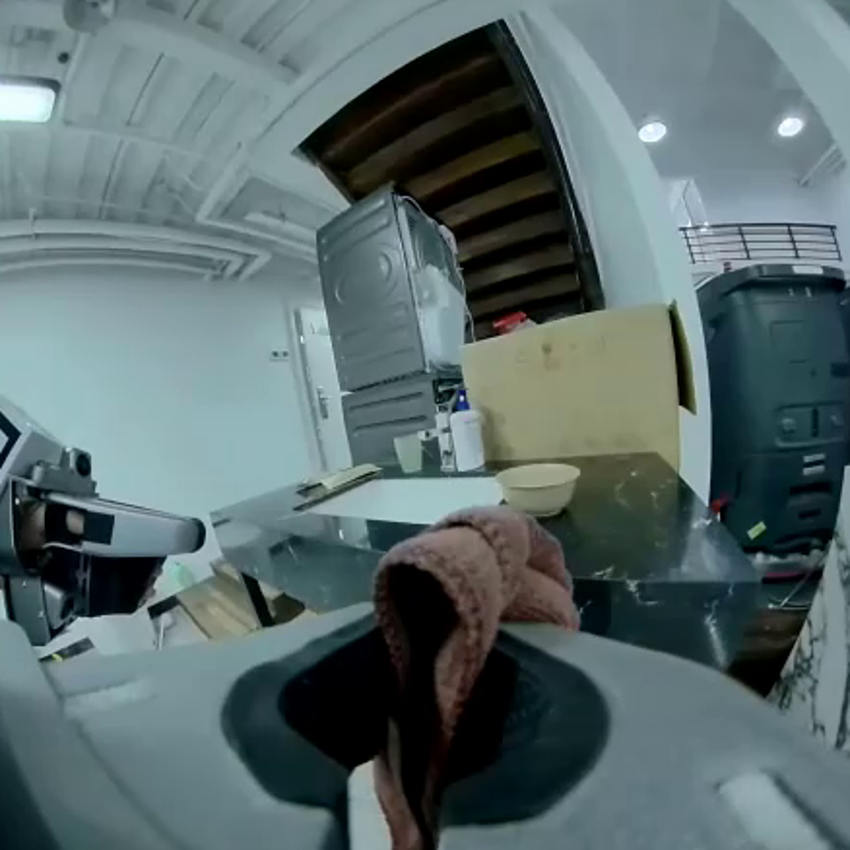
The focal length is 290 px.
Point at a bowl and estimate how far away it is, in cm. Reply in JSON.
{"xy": [540, 490], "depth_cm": 35.6}
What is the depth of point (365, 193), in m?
1.535
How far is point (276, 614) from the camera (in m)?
1.443
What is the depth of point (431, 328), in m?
1.099
